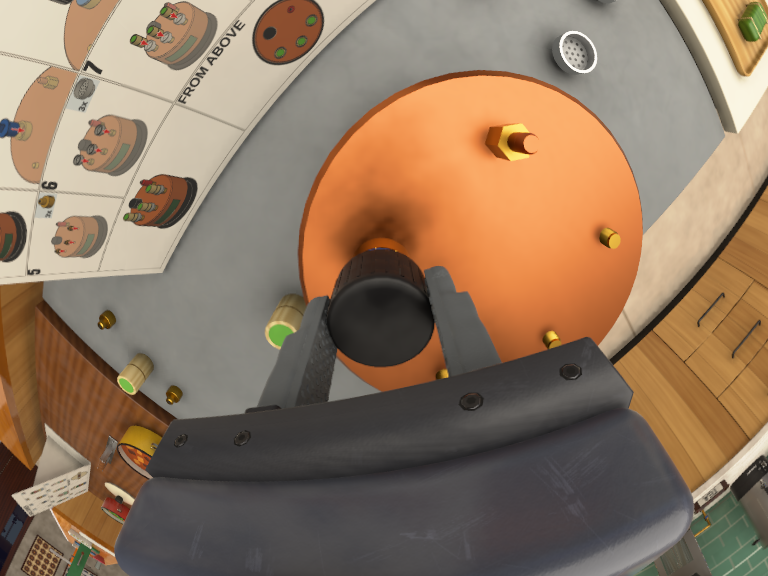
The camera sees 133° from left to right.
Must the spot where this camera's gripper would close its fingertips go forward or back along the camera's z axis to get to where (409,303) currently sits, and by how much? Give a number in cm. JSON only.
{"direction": "back", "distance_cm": 2.4}

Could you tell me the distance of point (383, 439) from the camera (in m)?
0.056

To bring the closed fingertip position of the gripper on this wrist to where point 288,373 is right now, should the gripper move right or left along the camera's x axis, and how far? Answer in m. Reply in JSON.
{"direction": "left", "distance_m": 0.030}

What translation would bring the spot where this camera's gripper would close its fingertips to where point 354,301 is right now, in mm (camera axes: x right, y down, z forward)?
(-10, 0, -25)

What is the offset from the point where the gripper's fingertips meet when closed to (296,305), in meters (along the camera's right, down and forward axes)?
(-0.093, 0.013, 0.193)

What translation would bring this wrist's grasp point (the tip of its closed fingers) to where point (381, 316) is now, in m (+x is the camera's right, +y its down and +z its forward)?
(0.001, 0.006, -0.022)

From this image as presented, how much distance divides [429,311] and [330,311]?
40 mm

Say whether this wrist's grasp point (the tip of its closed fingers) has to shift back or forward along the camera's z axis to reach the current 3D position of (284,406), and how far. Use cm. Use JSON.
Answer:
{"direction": "back", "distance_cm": 6.5}

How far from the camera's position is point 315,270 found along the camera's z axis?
0.194 metres

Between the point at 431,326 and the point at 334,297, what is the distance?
42 millimetres

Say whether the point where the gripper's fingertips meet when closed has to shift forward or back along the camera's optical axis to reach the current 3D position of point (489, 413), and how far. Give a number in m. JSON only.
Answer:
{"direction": "back", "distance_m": 0.101}

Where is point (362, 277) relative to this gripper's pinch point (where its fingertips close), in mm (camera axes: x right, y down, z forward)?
(-7, -10, -27)

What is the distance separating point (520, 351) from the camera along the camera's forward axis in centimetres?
22.2

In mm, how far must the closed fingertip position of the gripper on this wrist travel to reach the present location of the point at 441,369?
99

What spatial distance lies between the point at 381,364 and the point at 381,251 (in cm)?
5.2

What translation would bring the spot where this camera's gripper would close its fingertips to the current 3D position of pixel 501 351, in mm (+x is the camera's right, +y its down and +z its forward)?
(85, 39, 66)

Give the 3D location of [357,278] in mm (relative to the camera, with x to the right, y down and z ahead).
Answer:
(-10, -4, 130)

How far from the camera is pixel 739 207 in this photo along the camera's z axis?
99.9cm

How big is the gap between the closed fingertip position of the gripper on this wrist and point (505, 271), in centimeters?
8.7

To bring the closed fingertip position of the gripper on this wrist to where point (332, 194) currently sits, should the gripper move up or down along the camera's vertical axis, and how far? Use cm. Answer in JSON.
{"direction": "up", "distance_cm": 5.7}
